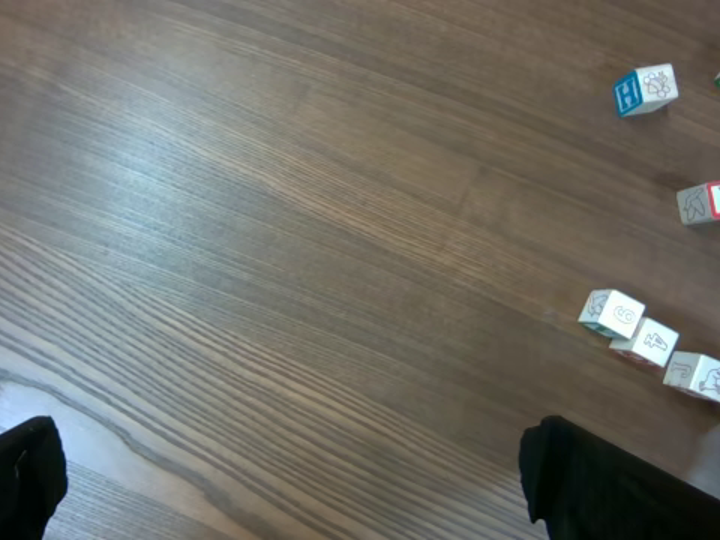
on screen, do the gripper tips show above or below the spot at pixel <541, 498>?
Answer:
Above.
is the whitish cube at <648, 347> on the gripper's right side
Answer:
yes
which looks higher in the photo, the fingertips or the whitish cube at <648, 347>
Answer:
The whitish cube at <648, 347>.
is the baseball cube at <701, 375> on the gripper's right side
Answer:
yes
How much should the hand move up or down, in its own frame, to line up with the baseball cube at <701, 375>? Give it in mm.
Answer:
167 mm down.
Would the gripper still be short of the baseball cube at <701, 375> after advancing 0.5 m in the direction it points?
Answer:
no
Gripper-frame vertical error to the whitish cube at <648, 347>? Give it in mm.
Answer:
150 mm down.
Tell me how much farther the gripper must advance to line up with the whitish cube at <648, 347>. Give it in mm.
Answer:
Roughly 247 mm.
